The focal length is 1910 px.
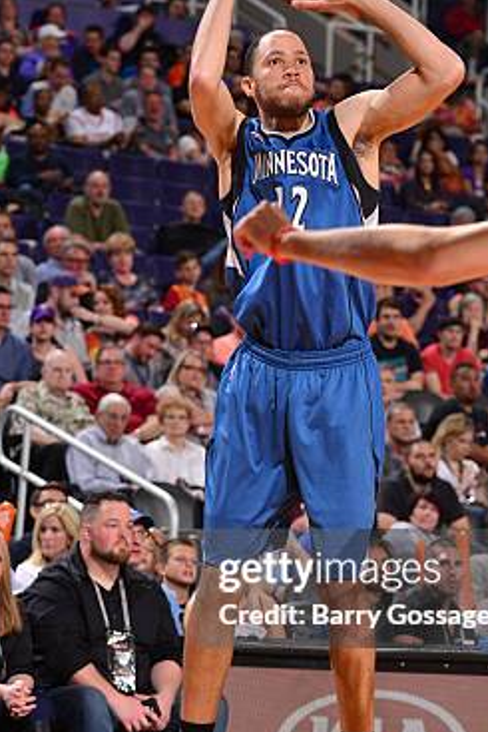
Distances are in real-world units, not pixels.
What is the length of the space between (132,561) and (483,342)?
5488 mm

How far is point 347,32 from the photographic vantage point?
20.1 m

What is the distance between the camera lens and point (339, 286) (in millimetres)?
5720

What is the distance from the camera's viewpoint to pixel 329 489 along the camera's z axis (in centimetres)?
564

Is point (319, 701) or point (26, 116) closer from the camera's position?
point (319, 701)

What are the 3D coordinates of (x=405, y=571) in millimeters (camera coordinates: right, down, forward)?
(686, 872, 8119)

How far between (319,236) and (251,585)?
3786 millimetres

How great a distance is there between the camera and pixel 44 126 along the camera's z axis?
47.0ft

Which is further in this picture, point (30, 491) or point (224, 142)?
point (30, 491)

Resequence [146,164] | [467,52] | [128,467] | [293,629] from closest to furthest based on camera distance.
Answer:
[293,629], [128,467], [146,164], [467,52]

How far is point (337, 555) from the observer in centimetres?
574

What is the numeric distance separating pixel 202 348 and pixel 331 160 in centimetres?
607

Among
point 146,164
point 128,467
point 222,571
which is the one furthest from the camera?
point 146,164

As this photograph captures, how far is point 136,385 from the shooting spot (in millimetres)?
11463

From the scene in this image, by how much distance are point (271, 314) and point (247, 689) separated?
112 inches

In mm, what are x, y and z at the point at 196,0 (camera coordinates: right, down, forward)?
(-485, -3707, 19523)

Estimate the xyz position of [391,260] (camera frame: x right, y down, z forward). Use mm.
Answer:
(294, -210, 3811)

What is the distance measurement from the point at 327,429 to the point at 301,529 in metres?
2.18

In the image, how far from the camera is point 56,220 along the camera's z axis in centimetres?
1392

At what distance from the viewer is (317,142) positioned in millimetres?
5871

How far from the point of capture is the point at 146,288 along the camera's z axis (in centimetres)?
1329

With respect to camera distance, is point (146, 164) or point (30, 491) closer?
point (30, 491)

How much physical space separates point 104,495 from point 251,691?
1040 millimetres
